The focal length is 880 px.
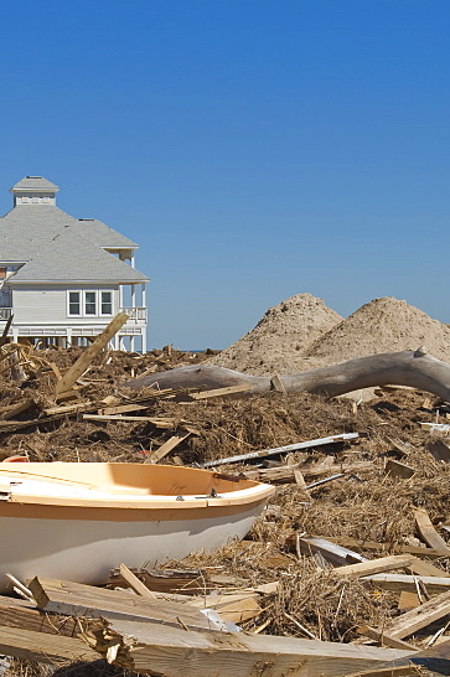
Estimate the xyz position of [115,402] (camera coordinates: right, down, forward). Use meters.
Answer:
(-1.55, 0.91, 12.49)

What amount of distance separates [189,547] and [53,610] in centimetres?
350

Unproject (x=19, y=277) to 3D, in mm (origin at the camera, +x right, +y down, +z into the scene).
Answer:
(-9152, -2716, 39254)

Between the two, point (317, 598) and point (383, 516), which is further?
point (383, 516)

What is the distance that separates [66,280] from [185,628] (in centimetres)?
3661

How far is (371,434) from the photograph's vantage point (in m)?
12.1

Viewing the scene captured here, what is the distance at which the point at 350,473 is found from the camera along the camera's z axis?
10356mm

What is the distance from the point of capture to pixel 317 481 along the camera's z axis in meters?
10.0

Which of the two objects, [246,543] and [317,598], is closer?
[317,598]

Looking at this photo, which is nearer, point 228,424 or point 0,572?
point 0,572

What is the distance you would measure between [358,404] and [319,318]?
59.2ft

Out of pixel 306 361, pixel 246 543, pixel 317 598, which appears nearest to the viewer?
pixel 317 598

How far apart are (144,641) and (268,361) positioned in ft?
77.1

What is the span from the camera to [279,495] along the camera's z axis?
9544 millimetres

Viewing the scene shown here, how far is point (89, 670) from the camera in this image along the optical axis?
409 cm

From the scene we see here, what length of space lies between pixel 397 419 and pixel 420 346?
13217 mm

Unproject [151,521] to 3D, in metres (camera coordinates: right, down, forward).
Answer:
(-0.58, 1.46, 6.94)

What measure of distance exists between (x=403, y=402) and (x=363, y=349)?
11.4m

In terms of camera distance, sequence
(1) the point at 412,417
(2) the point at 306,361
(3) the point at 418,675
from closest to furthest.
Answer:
(3) the point at 418,675 < (1) the point at 412,417 < (2) the point at 306,361

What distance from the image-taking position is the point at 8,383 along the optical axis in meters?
13.6

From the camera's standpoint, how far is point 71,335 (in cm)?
3993

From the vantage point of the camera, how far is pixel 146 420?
1152 centimetres

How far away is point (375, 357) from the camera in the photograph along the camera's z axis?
51.6ft
